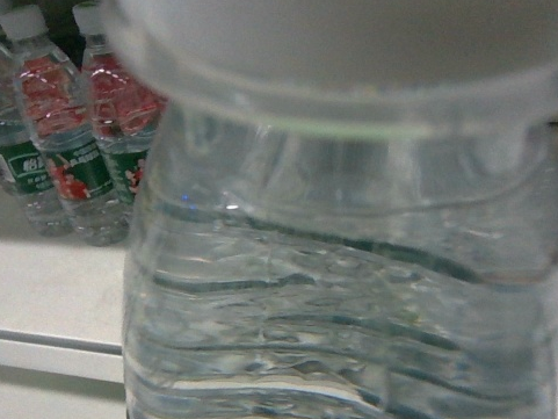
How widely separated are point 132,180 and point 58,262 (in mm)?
138

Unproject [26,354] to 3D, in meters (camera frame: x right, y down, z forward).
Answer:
(-0.219, 0.126, 0.384)

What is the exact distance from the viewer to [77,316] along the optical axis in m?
0.394

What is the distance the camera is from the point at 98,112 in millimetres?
367

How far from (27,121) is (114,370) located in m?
0.223

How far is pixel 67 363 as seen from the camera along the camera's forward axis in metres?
0.378

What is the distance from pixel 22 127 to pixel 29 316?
171mm

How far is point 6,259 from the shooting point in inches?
18.35

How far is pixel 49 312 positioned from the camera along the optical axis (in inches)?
15.78

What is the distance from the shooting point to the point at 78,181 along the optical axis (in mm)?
416

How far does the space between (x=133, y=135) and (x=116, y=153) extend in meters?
0.025

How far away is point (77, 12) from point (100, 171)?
0.448 ft

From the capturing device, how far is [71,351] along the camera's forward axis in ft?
1.218

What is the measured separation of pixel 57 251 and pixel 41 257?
17 mm

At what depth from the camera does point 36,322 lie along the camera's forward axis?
393 millimetres

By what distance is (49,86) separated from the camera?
14.70 inches

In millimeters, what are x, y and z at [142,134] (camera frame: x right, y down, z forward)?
(-111, -61, 376)

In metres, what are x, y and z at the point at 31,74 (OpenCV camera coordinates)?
(-0.199, -0.108, 0.371)
